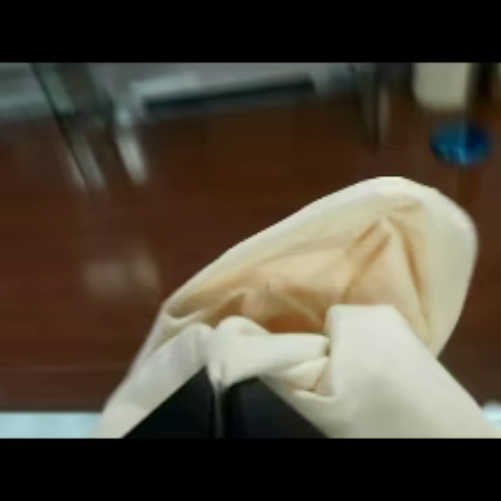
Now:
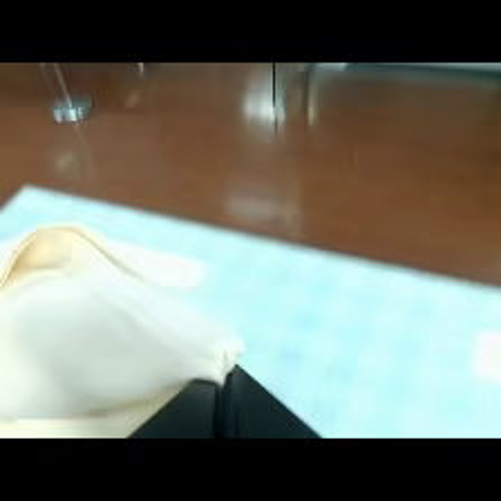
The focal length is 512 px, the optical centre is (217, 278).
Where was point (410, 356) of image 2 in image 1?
out of view
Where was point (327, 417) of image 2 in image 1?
out of view
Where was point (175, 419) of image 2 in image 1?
on the gripper
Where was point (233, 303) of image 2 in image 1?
out of view
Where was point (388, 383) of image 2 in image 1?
out of view
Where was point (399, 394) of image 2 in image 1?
out of view
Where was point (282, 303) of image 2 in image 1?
out of view
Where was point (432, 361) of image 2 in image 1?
out of view
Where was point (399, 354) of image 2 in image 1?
out of view
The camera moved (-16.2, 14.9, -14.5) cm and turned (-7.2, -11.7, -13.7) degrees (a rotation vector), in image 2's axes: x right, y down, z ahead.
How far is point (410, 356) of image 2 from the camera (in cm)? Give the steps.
Match in image 1: out of view, so can't triangulate
Depth ≈ 74.3 cm
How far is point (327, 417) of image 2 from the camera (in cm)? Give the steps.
Match in image 1: out of view, so can't triangulate
Depth ≈ 69.9 cm
